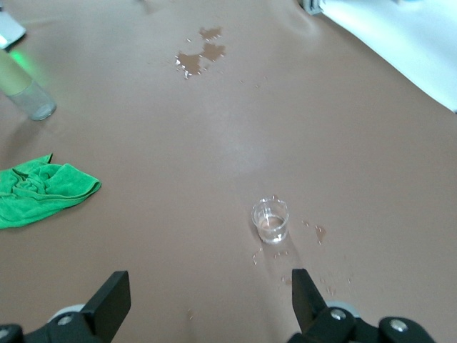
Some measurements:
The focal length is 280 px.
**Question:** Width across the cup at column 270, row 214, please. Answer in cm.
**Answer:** 5.3 cm.

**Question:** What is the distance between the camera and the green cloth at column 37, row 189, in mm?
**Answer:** 530 mm.

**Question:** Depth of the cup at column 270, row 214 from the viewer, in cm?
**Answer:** 43.7 cm.

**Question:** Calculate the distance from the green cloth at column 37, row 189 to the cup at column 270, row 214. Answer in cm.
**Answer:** 44.7 cm.

